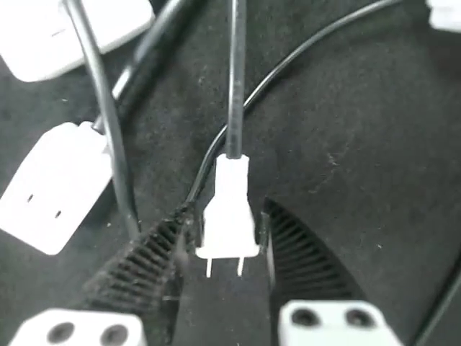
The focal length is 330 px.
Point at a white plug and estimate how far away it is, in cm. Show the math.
Pixel: (61, 178)
Edges: (24, 161), (91, 207)
Size in the image = √((91 − 24)² + (207 − 161)²) = 81 px
Actual size ≈ 3.0 cm
Distance = focal length × actual size ÷ size in the image = 330 × 3.0 ÷ 81 = 12.2 cm
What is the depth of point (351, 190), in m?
0.150
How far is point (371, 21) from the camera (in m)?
0.124
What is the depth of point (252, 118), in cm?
13.7
